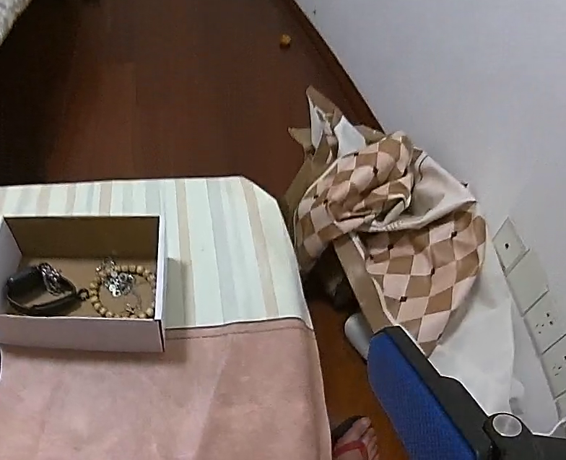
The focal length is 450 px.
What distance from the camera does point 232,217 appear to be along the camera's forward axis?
529 mm

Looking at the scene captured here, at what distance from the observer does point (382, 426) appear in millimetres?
819

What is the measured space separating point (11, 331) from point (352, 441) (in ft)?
2.077

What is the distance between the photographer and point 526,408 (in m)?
0.724

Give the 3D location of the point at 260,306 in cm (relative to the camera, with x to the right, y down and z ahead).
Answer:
(-2.2, 8.0, 46.4)

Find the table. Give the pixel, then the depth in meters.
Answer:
[114,433], 0.354 meters

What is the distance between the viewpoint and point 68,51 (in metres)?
1.572

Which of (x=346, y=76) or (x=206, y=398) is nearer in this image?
(x=206, y=398)

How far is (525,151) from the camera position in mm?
742

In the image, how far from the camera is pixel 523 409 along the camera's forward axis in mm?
730

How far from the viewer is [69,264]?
0.456 m

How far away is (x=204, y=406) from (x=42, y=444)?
0.513ft

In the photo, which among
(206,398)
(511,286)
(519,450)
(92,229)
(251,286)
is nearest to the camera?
(519,450)

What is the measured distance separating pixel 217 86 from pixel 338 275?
922 mm

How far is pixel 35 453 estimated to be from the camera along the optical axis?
0.323 metres

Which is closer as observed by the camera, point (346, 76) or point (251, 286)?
point (251, 286)

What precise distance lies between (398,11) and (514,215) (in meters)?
0.644

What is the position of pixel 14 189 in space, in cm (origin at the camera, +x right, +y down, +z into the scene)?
(-35.3, -5.1, 51.3)
